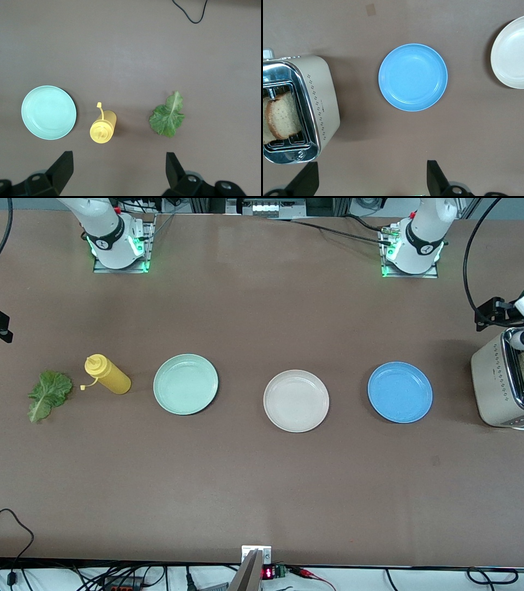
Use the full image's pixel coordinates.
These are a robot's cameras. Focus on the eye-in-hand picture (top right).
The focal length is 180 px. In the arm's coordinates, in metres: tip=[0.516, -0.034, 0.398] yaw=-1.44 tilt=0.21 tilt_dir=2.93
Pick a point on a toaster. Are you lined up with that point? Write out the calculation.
Toaster: at (319, 105)
Where the gripper would land: (391, 77)
Offset right in the image ≈ -0.170 m
Offset up in the image ≈ -0.044 m
Image right, in the arm's axes = (cos(yaw), sin(yaw)) = (cos(-1.44), sin(-1.44)) = (0.130, -0.991)
Image up, in the arm's axes = (-sin(yaw), cos(yaw)) = (0.991, 0.130)
Move = offset right × image right + offset up × image up = -0.170 × (0.130, -0.991) + (-0.044) × (0.991, 0.130) = (-0.066, 0.163) m
New position = tip + move = (0.516, -0.034) + (-0.066, 0.163) = (0.450, 0.129) m
Distance to move = √((-0.066)² + 0.163²) = 0.176 m
Lined up (within 0.02 m)? 0.176 ≥ 0.02, so no
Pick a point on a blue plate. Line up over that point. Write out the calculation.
Blue plate: at (413, 77)
Where the gripper would land: (391, 77)
Offset right in the image ≈ 0.064 m
Offset up in the image ≈ 0.000 m
Image right, in the arm's axes = (cos(yaw), sin(yaw)) = (cos(-1.44), sin(-1.44)) = (0.130, -0.991)
Image up, in the arm's axes = (-sin(yaw), cos(yaw)) = (0.991, 0.130)
Move = offset right × image right + offset up × image up = 0.064 × (0.130, -0.991) + 0.000 × (0.991, 0.130) = (0.008, -0.063) m
New position = tip + move = (0.516, -0.034) + (0.008, -0.063) = (0.524, -0.097) m
Distance to move = √(0.008² + (-0.063)²) = 0.064 m
Lined up to begin with (within 0.02 m)? 0.064 ≥ 0.02, so no
